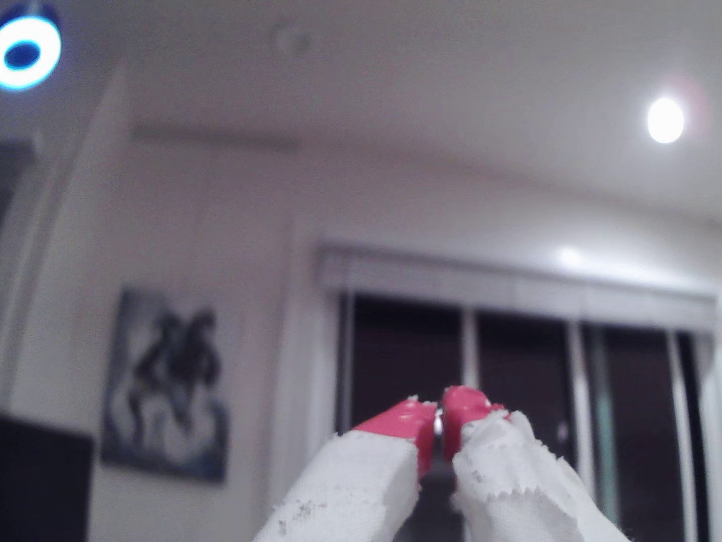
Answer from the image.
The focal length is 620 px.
How far does the camera sit from the surface at 247,233?
The camera is 1.98 metres from the surface at 247,233.
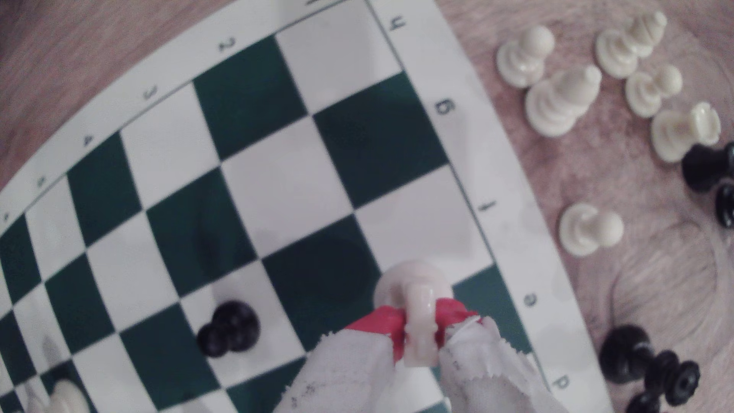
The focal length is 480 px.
How far does the camera sit from the surface at 323,211?
The camera is 0.16 metres from the surface at 323,211.
